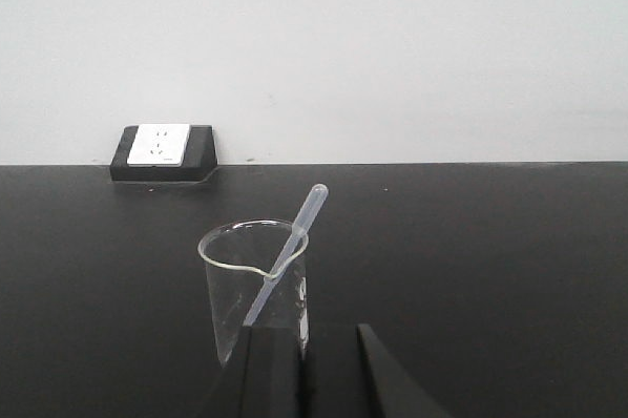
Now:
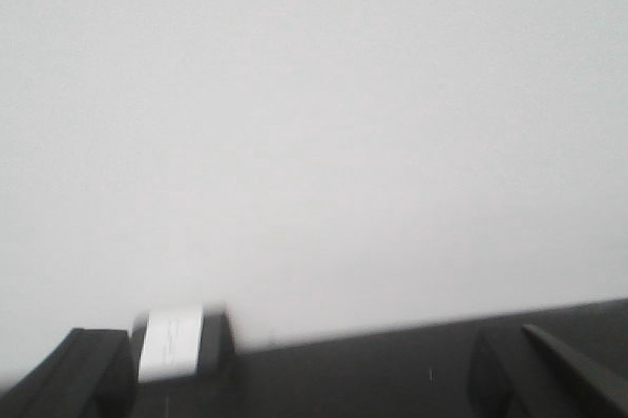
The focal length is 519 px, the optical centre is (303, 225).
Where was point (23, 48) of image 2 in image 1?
out of view
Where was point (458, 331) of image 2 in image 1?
[418, 168]
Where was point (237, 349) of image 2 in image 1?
[218, 162]
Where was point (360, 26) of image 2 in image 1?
out of view
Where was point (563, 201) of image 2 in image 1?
[535, 61]
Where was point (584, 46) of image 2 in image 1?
out of view
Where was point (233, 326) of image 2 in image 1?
[218, 140]
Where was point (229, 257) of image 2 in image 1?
[223, 71]
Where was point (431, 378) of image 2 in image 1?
[387, 190]
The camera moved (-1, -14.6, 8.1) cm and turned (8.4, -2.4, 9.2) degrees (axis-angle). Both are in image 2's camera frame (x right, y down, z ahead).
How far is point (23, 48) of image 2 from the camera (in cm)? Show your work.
In image 1: out of view, so can't triangulate
Depth by eye ~ 69.7 cm
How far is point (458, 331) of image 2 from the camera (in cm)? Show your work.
In image 1: (418, 168)
Lens distortion: small
Corrected for the turn = (418, 168) rotated by (-8.4, 2.4, -9.2) degrees = (435, 224)
Disparity in y = 224 - 331 = -107 px
Pixels from centre = 224 - 225 = -1 px
Depth = (focal length * move down - pixels from centre * move ahead) / disparity = (519 * (-14.6) - (-1) * 8.1) / (-107) = (-7577.4 - (-8.1)) / (-107) = -7569.3 / (-107) = 70.7 cm
